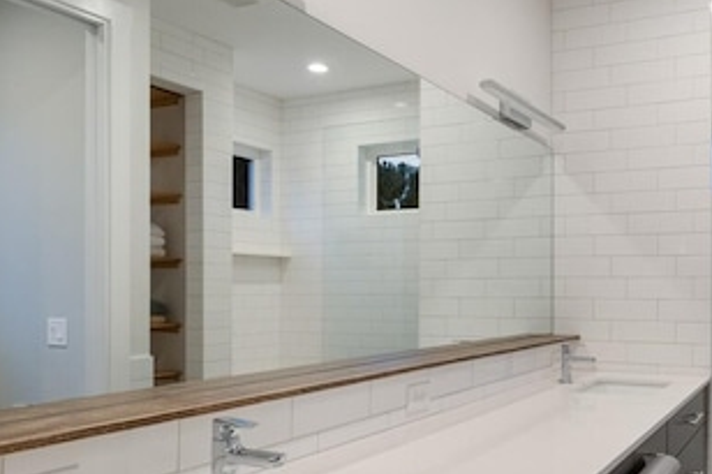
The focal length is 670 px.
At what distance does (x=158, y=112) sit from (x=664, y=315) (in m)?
2.19

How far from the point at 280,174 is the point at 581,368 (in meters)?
1.70

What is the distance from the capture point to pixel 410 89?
2109mm

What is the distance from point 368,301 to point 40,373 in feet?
3.08

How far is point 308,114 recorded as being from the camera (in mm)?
1770

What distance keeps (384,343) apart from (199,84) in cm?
90

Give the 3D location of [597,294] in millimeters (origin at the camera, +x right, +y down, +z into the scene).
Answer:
(1099, 261, 2858)

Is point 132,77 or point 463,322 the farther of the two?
point 463,322

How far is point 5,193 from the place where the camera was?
1.15 meters

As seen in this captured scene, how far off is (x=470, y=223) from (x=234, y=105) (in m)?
1.15

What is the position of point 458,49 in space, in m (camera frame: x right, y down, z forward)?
(0.38, -0.66, 2.39)

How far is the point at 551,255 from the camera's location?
3.00 metres

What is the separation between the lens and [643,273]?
2.74 meters

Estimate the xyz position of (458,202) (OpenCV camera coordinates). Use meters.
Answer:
(0.39, -0.12, 2.41)

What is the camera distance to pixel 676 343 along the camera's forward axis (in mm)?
2622

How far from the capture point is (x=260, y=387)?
143 centimetres

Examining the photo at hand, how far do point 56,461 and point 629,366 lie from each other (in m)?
2.35

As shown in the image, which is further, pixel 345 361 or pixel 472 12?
pixel 472 12

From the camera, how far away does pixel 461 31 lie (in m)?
2.41

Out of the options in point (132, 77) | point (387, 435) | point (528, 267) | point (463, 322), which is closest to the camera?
point (132, 77)

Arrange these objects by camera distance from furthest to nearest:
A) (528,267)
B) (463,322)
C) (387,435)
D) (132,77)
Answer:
(528,267), (463,322), (387,435), (132,77)

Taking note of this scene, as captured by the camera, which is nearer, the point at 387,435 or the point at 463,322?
the point at 387,435

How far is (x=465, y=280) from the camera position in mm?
2421
